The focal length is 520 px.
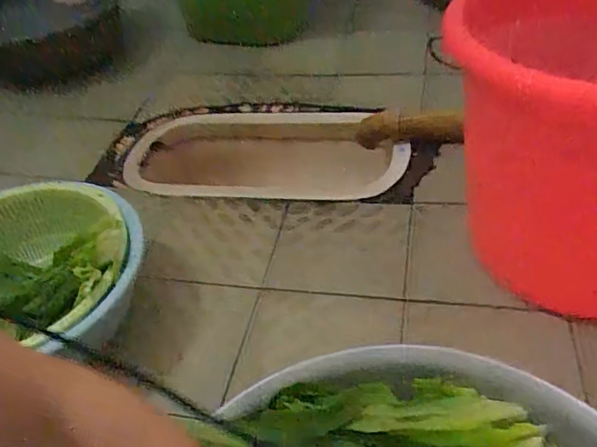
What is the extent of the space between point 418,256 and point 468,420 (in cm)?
30.4

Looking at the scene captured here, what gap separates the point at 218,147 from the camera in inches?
47.59

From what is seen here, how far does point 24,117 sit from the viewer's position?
3.717ft

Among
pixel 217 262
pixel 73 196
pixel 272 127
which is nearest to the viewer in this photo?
pixel 73 196

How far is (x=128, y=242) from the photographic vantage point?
0.640 metres

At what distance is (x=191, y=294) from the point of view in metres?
0.765

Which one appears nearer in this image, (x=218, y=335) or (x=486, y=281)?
(x=486, y=281)

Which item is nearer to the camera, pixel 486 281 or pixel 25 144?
pixel 486 281

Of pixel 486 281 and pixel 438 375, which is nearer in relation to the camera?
pixel 438 375

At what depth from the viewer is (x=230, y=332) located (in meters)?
0.763

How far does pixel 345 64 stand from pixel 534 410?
82.5cm

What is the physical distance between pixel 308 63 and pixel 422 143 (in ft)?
1.139

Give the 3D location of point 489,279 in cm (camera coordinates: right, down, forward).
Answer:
(25.3, 7.5, 68.4)

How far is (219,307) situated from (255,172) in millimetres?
533

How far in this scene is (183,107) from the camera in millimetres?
1146

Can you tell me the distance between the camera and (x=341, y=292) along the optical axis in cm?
72.1

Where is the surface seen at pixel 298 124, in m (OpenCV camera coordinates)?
(-0.001, -0.212, 1.101)

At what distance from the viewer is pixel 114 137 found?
1.114 meters

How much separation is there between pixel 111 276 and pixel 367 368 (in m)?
0.335

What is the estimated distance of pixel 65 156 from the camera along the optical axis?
112.1cm

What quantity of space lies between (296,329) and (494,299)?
0.273m

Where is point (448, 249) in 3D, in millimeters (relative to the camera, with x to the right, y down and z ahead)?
(205, 36, 707)

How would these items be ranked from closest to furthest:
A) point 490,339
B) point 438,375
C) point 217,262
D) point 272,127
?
point 438,375
point 490,339
point 217,262
point 272,127
